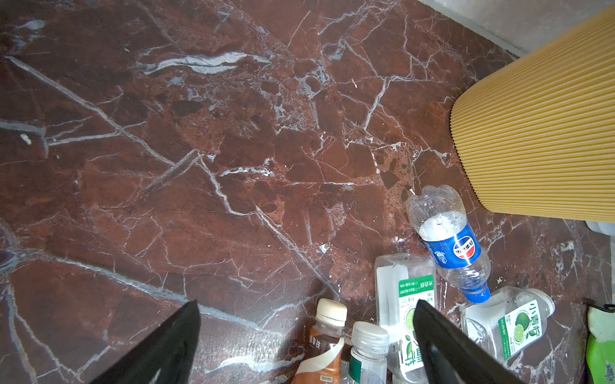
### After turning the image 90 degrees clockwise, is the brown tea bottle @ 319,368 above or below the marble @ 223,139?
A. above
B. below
B

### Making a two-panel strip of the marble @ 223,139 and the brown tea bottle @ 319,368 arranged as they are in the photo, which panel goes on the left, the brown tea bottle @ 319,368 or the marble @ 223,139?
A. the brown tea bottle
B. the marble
B

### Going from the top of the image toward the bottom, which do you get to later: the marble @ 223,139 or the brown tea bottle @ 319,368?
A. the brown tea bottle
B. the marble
A

